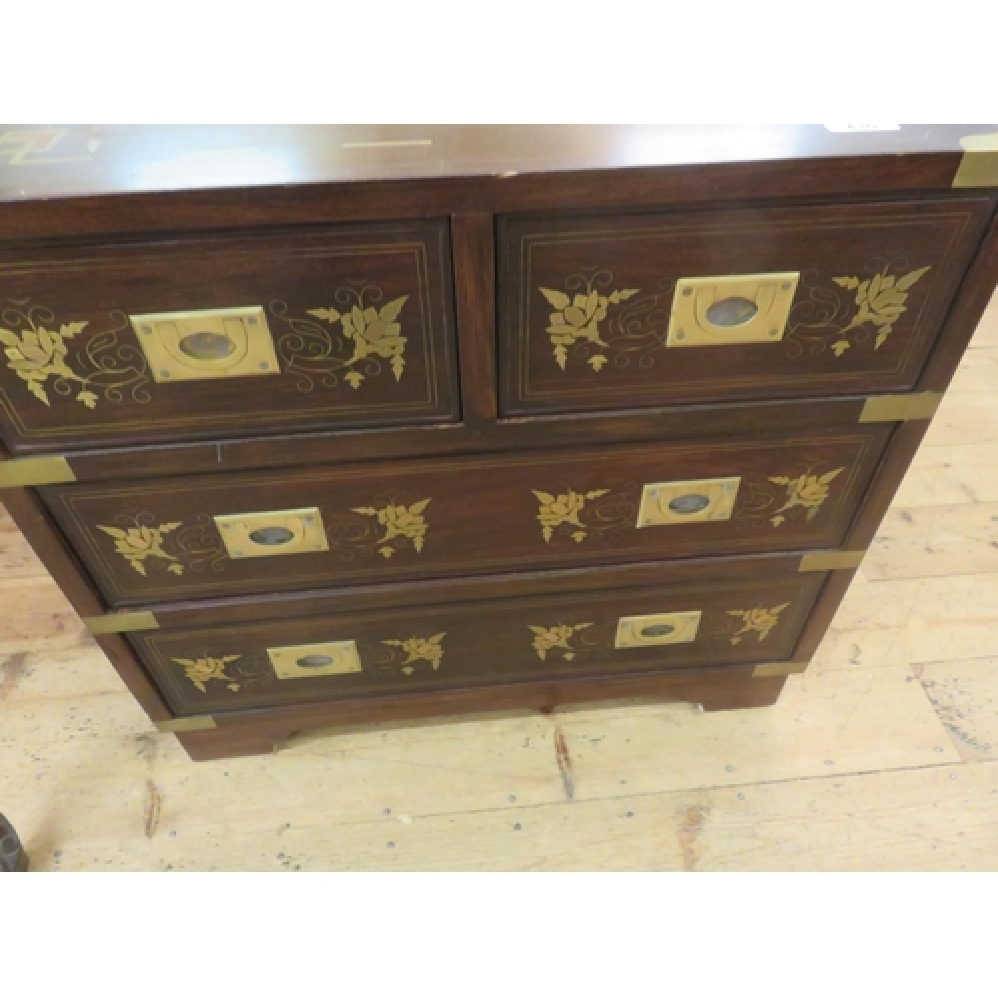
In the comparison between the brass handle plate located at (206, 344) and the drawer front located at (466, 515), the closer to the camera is the brass handle plate.
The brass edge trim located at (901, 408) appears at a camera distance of 86.5 centimeters.
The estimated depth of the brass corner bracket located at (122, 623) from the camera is 95.8 centimeters.
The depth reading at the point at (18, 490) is 84.1 centimeters.
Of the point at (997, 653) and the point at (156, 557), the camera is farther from the point at (997, 653).
